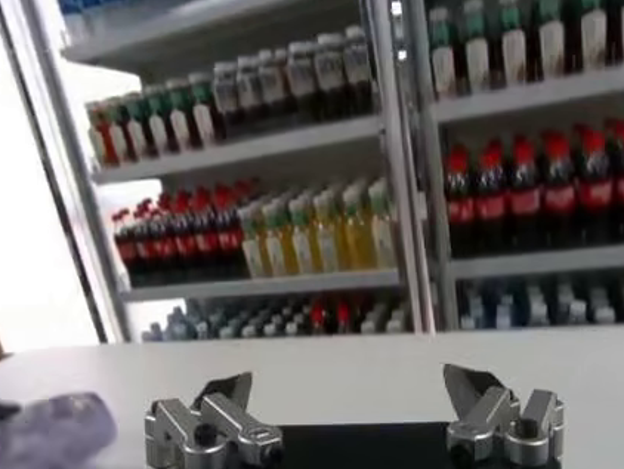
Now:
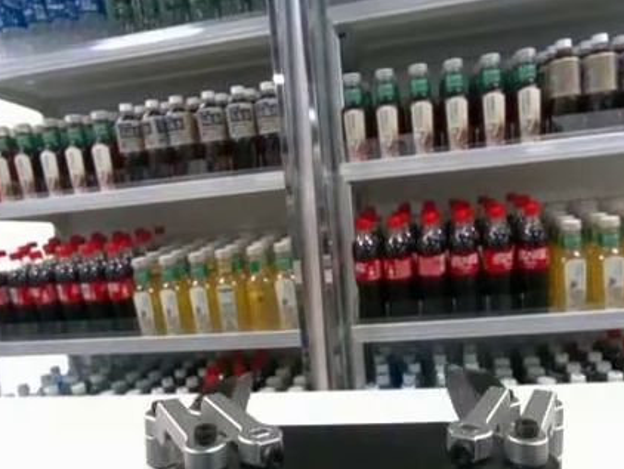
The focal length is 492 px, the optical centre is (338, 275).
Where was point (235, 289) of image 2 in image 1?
[334, 233]
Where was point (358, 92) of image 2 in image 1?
[445, 28]
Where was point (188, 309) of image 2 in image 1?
[292, 254]
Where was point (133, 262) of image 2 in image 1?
[239, 213]
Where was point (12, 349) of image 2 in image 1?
[142, 296]
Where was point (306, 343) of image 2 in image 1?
[404, 280]
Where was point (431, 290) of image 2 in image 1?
[525, 225]
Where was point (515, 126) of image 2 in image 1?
[617, 48]
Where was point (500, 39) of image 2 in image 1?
out of view
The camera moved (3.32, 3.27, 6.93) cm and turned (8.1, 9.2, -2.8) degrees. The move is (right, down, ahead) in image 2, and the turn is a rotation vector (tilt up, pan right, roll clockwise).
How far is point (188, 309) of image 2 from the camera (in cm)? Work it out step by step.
In image 1: (292, 254)
Lens distortion: small
With the camera's turn undone = (292, 254) rotated by (-8.1, -9.2, 2.8) degrees = (209, 320)
Parallax in x = 209 - 188 = 21 px
Pixels from centre = 209 - 338 = -129 px
Depth = (focal length × move right - pixels from centre × move ahead) / parallax = (492 × 3.32 - (-129) × 6.93) / 21 = (1633.44 - (-893.97)) / 21 = 2527.41 / 21 = 120.4 cm
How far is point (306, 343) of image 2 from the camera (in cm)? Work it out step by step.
In image 1: (404, 280)
Lens distortion: small
With the camera's turn undone = (404, 280) rotated by (-8.1, -9.2, 2.8) degrees = (323, 351)
Parallax in x = 323 - 306 = 17 px
Pixels from centre = 323 - 338 = -15 px
Depth = (focal length × move right - pixels from centre × move ahead) / parallax = (492 × 3.32 - (-15) × 6.93) / 17 = (1633.44 - (-103.95)) / 17 = 1737.39 / 17 = 102.2 cm
